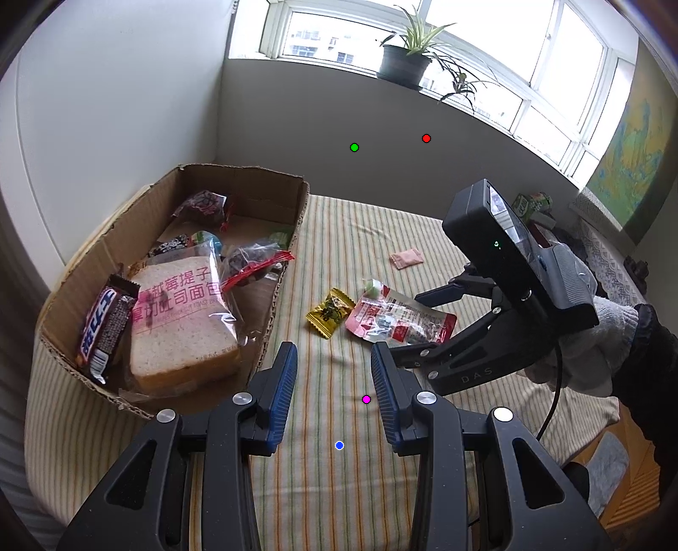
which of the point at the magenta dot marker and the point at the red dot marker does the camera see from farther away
The point at the red dot marker.
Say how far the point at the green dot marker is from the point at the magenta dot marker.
About 71.2 centimeters.
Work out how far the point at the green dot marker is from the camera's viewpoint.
About 70.3 centimeters.
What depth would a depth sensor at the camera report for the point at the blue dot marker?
About 15.8 centimeters.
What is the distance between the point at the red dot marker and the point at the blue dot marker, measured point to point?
About 81.4 centimeters.
